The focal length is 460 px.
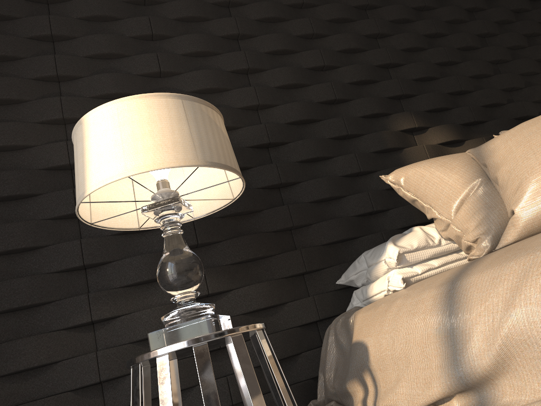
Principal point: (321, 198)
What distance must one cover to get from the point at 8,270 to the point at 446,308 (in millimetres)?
1451

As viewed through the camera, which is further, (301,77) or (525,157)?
(301,77)

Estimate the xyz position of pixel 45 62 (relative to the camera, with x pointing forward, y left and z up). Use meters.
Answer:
(1.87, 1.11, 0.55)

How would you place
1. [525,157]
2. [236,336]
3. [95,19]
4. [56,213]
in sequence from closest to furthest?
1. [236,336]
2. [525,157]
3. [56,213]
4. [95,19]

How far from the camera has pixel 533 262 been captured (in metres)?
0.86

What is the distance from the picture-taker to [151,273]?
5.58 ft

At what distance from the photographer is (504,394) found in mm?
928

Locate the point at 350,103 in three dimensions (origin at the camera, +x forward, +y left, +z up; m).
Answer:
(2.35, -0.14, 0.48)

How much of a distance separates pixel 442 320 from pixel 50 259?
1350 millimetres

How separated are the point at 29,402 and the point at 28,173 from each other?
2.57ft

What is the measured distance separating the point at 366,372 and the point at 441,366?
1.36 feet

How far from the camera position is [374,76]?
244cm

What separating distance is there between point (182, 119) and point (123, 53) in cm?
101

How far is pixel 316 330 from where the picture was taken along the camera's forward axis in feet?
6.14

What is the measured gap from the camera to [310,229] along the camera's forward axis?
6.60 ft

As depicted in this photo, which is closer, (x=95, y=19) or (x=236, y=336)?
(x=236, y=336)

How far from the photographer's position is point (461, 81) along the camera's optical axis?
265 centimetres

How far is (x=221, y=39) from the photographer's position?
2.22m

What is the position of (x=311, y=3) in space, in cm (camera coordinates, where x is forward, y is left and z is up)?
(249, 5, 104)

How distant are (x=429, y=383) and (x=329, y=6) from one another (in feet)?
6.80

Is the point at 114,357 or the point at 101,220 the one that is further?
the point at 114,357

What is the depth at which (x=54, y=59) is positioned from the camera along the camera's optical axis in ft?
6.18

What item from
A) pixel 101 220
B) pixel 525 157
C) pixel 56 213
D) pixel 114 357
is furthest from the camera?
pixel 56 213
